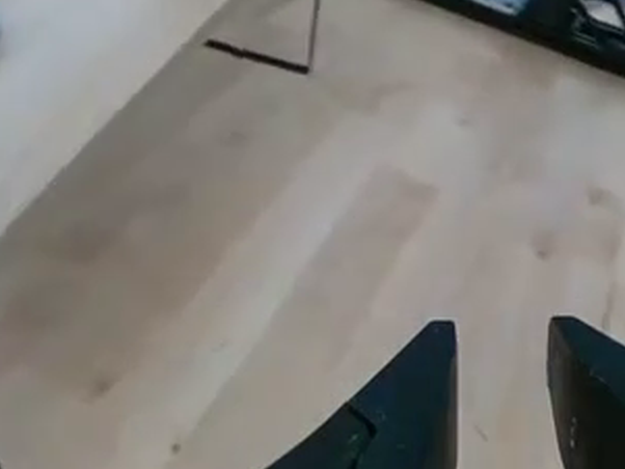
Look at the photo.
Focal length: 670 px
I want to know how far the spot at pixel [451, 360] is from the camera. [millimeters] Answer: About 88 mm.
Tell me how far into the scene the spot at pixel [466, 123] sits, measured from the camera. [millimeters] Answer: 558 mm.
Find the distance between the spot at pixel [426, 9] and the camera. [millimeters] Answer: Close to 697 mm.
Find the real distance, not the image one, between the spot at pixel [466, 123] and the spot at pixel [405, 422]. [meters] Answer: Looks like 0.52 m.
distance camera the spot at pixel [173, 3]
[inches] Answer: Approximately 14 in.
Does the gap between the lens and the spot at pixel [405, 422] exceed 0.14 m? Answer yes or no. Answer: no
